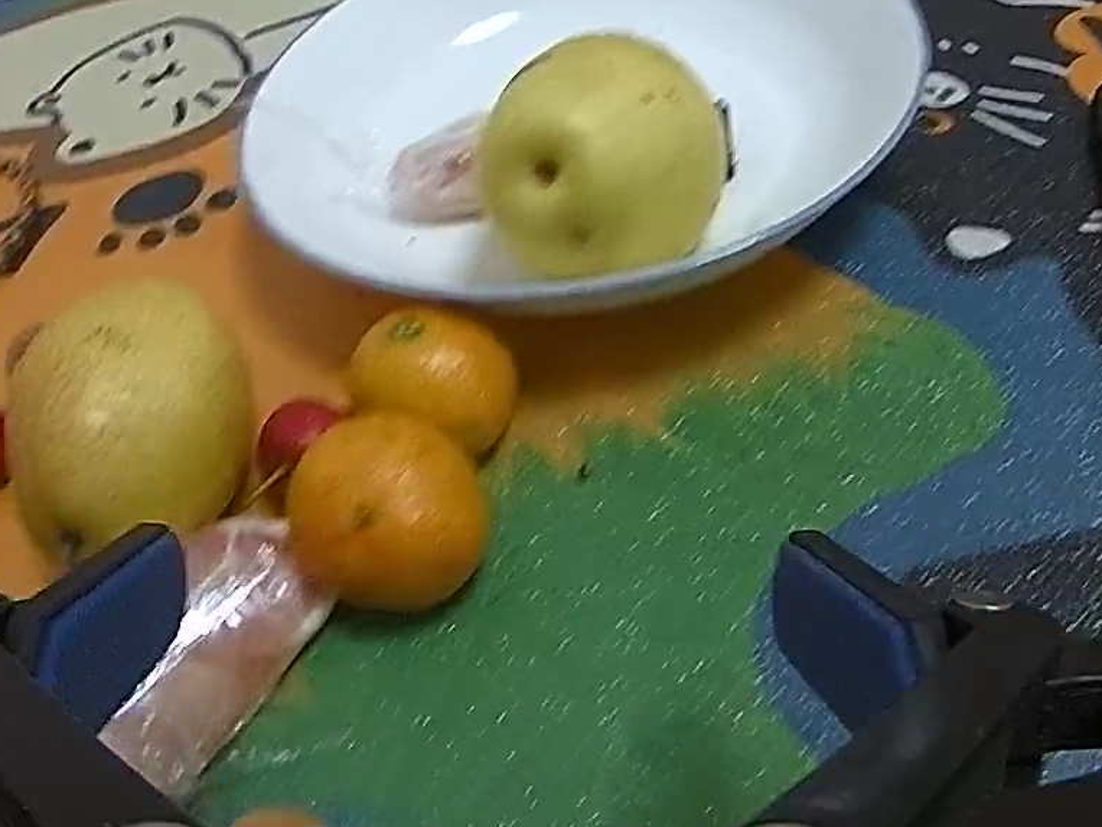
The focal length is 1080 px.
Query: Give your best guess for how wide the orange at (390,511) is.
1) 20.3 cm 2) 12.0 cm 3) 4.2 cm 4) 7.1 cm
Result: 3
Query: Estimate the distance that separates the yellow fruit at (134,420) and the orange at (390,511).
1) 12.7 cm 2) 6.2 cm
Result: 2
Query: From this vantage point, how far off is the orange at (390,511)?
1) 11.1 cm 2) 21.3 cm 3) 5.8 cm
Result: 2
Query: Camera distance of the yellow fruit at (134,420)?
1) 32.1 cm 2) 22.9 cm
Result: 2
